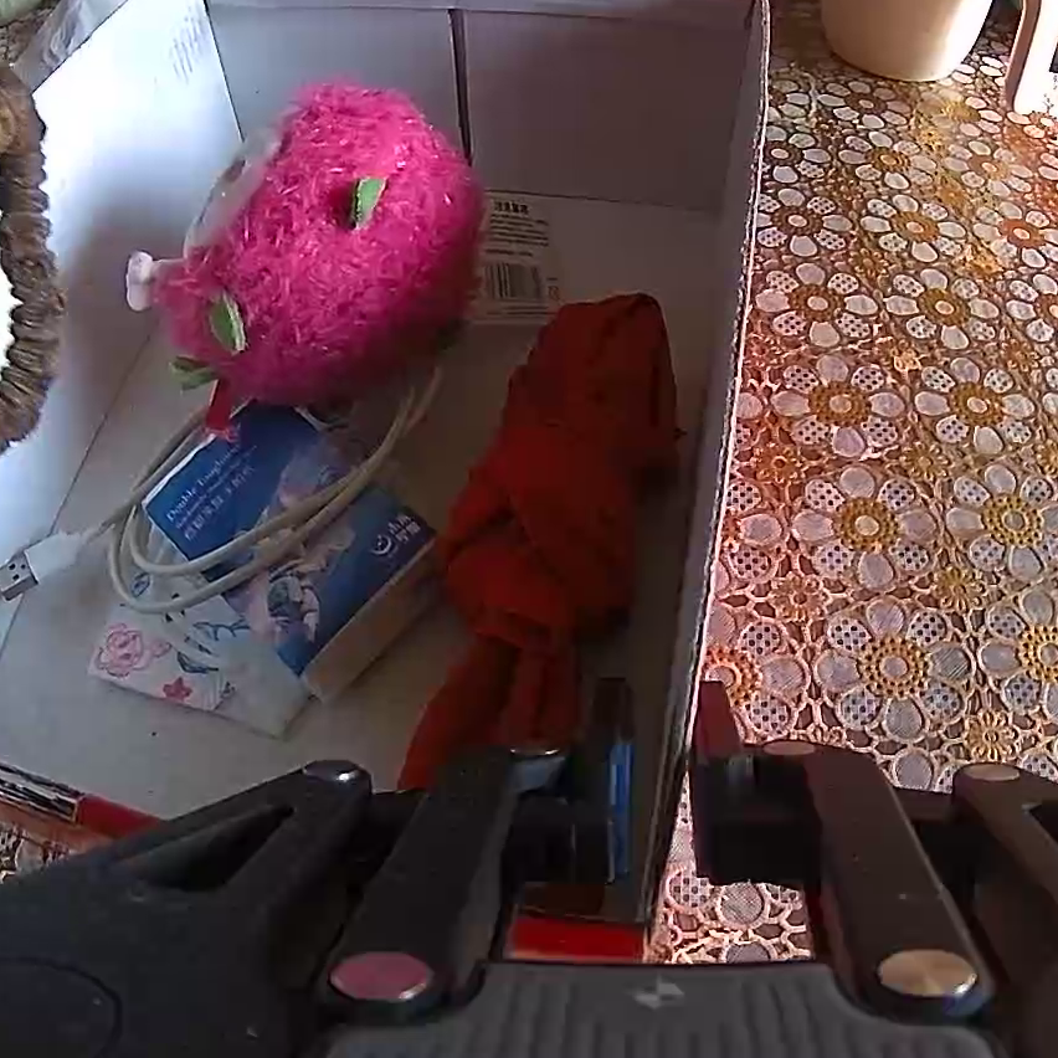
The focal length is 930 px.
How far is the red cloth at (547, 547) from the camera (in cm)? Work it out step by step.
True size ≈ 4.5 cm
Endpoints: (450, 517), (633, 574)
Size in pixels = sqrt((633 - 450)^2 + (574 - 517)^2) = 192 px
Distance = focal length * true size / size in pixels = 930 * 4.5 / 192 = 21.8 cm
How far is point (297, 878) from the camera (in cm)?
6.5
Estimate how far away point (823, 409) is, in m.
0.29
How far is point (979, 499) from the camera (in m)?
0.28
